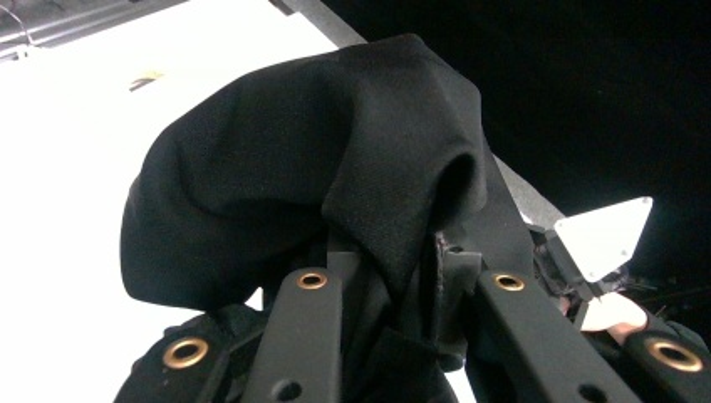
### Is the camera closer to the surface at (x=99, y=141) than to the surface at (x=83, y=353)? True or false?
false

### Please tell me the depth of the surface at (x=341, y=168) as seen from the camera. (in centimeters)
8.4 cm

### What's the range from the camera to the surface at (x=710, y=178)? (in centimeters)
110.6 cm

